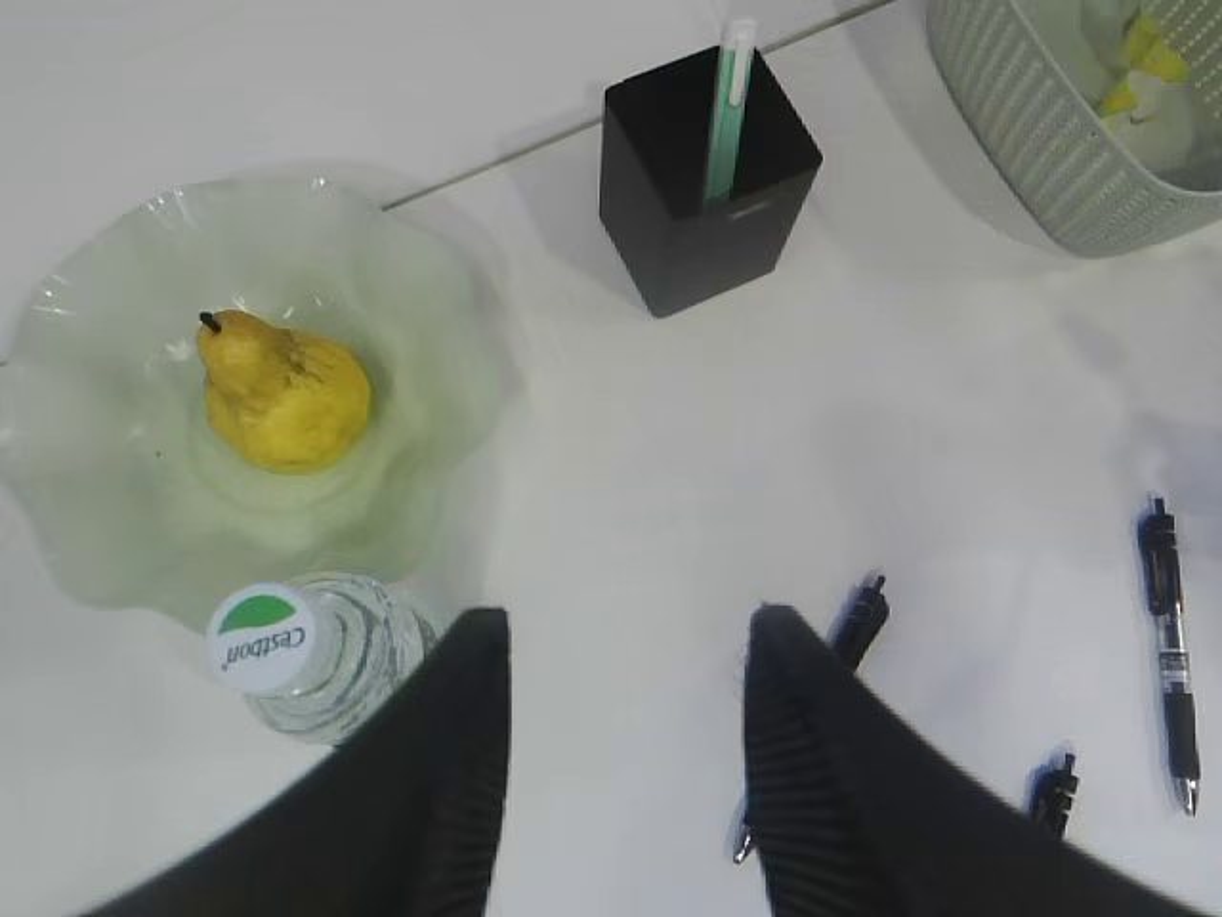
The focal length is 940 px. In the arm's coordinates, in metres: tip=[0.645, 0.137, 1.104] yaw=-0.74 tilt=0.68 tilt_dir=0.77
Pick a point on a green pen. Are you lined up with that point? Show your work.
Green pen: at (736, 58)
Where the gripper would land, going straight down: (584, 717)
Error right in the image ≈ 0.061 m
Error up in the image ≈ 0.280 m
Image right, in the arm's axes = (cos(yaw), sin(yaw)) = (cos(-0.74), sin(-0.74)) = (0.738, -0.674)
Image up, in the arm's axes = (-sin(yaw), cos(yaw)) = (0.674, 0.738)
Move = error right × image right + error up × image up = 0.061 × (0.738, -0.674) + 0.280 × (0.674, 0.738) = (0.234, 0.166) m
Goal = tip + move = (0.645, 0.137) + (0.234, 0.166) = (0.879, 0.303) m
Length of the move = √(0.234² + 0.166²) = 0.287 m
Lined up (within 0.02 m)? 0.287 ≥ 0.02, so no
